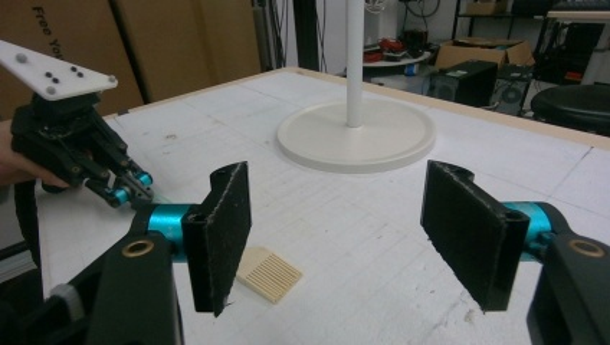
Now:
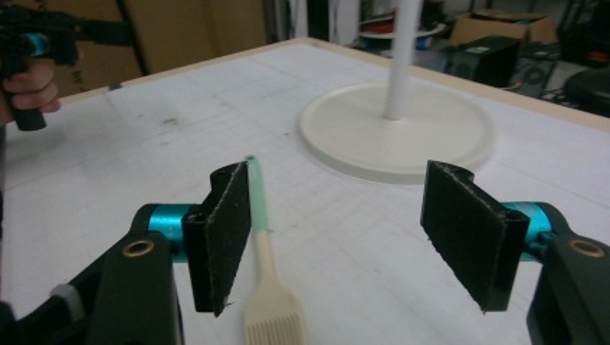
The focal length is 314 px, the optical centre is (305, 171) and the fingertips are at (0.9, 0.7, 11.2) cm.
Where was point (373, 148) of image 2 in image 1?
[334, 148]
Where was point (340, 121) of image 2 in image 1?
[310, 130]
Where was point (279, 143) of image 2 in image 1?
[260, 148]
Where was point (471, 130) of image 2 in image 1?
[414, 132]
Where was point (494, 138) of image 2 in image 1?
[432, 137]
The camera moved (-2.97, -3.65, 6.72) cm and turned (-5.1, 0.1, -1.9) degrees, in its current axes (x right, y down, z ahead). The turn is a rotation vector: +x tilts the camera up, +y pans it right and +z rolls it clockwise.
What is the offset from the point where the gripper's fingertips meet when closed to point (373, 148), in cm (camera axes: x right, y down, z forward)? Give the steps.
Same point in image 1: (334, 148)
Lens distortion: small
Corrected for the turn = (334, 148) rotated by (5.1, -0.1, 1.9) degrees = (335, 121)
Disparity in x = 335 - 373 = -38 px
Pixels from centre = 335 - 305 = 30 px
Depth = (focal length * move right - pixels from centre * move ahead) / disparity = (314 * (-2.97) - 30 * 6.72) / (-38) = (-932.58 - 201.6) / (-38) = -1134.18 / (-38) = 29.8 cm
Right of the camera = (x - centre x) * depth / focal length = (373 - 305) * 29.8 / 314 = 6.5 cm
Down from the camera = (y - centre y) * depth / focal length = (148 - 171) * 29.8 / 314 = -2.2 cm
Offset = (right, down, depth) - fingertips = (6.5, -2.2, 29.8) - (0.9, 0.7, 11.2) = (5.6, -2.9, 18.6) cm
Would the fingertips close on that exact spot? no
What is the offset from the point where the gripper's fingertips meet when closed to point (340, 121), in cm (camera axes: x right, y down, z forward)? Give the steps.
Same point in image 1: (310, 130)
Lens distortion: small
Corrected for the turn = (310, 130) rotated by (5.1, -0.1, 1.9) degrees = (311, 101)
Disparity in x = 311 - 340 = -29 px
Pixels from centre = 311 - 305 = 6 px
Depth = (focal length * move right - pixels from centre * move ahead) / disparity = (314 * (-2.97) - 6 * 6.72) / (-29) = (-932.58 - 40.32) / (-29) = -972.9 / (-29) = 33.5 cm
Right of the camera = (x - centre x) * depth / focal length = (340 - 305) * 33.5 / 314 = 3.7 cm
Down from the camera = (y - centre y) * depth / focal length = (121 - 171) * 33.5 / 314 = -5.3 cm
Offset = (right, down, depth) - fingertips = (3.7, -5.3, 33.5) - (0.9, 0.7, 11.2) = (2.8, -6.0, 22.3) cm
Would the fingertips close on that exact spot? no
